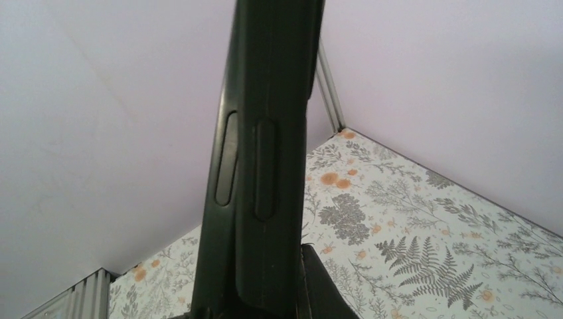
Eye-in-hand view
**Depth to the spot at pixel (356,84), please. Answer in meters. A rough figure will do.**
0.66 m.

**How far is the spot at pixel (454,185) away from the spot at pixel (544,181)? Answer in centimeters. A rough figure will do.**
15 cm.

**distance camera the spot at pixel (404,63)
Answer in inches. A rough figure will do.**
19 in.

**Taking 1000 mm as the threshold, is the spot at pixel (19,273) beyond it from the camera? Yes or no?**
No.

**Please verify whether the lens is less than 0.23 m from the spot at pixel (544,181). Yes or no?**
No.

